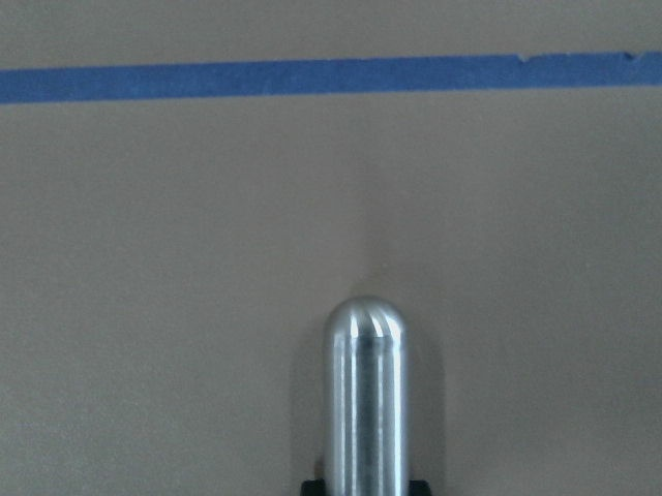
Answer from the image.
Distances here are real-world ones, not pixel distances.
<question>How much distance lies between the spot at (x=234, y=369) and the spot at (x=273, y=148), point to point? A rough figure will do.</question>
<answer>7 centimeters</answer>
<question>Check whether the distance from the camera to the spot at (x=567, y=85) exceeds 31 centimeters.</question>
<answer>no</answer>
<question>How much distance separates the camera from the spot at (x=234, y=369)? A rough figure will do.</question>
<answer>15 centimeters</answer>
